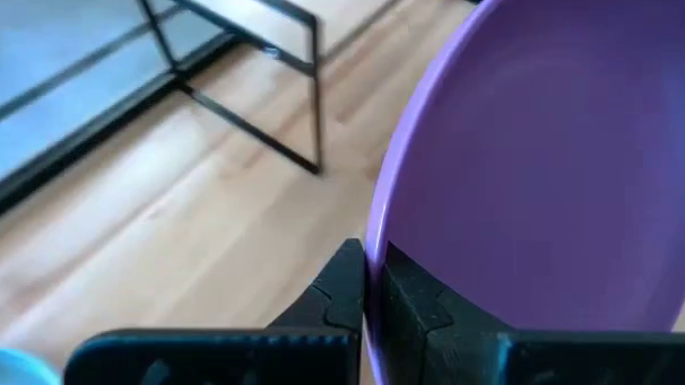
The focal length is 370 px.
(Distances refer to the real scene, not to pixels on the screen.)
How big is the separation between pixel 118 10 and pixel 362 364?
222.8 cm

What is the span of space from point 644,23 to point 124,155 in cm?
41.5

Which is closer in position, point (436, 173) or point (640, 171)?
point (436, 173)

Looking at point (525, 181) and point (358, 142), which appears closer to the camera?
point (525, 181)

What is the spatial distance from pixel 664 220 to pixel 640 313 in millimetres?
43

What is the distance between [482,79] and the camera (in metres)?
0.114

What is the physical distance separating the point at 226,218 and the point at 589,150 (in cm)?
29.3

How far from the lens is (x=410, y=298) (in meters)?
0.070

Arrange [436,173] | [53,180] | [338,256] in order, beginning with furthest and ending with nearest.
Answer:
[53,180], [436,173], [338,256]

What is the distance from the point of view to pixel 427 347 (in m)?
0.060

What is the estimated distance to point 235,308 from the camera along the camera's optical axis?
0.995 ft

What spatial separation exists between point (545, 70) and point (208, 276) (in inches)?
11.43

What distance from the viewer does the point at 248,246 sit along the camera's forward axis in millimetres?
332

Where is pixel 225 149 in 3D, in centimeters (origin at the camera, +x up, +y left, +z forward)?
(4.6, 12.4, 38.7)

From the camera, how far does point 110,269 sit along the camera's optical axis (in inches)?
12.33

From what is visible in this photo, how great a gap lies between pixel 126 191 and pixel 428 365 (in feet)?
1.220

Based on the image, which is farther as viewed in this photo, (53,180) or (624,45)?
(53,180)

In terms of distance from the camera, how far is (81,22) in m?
1.787

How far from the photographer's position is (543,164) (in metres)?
0.135

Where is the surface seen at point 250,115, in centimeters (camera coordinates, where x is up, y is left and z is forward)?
(8.7, 10.5, 41.4)

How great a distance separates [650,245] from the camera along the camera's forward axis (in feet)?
0.535

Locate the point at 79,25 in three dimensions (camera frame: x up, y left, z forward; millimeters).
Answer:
(825, 1296, 1771)

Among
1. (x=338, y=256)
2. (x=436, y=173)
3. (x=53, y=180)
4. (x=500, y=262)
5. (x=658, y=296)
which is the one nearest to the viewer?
(x=338, y=256)
